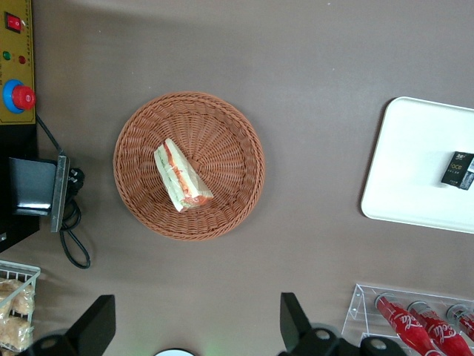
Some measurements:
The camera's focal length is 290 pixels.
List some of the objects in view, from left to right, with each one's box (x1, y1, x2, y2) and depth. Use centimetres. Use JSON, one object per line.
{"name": "packaged bread", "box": [0, 278, 35, 314], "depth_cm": 62.1}
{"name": "white plastic basket", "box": [0, 260, 41, 323], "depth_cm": 63.4}
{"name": "round wicker basket", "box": [113, 92, 265, 240], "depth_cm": 59.8}
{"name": "wrapped sandwich", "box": [154, 139, 213, 212], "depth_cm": 51.4}
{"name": "clear plastic bin", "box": [342, 284, 474, 356], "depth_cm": 69.8}
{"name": "white tray", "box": [361, 97, 474, 234], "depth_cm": 61.4}
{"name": "red soda bottle", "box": [375, 293, 441, 356], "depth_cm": 57.4}
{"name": "red soda bottle", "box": [408, 301, 473, 356], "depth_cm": 57.5}

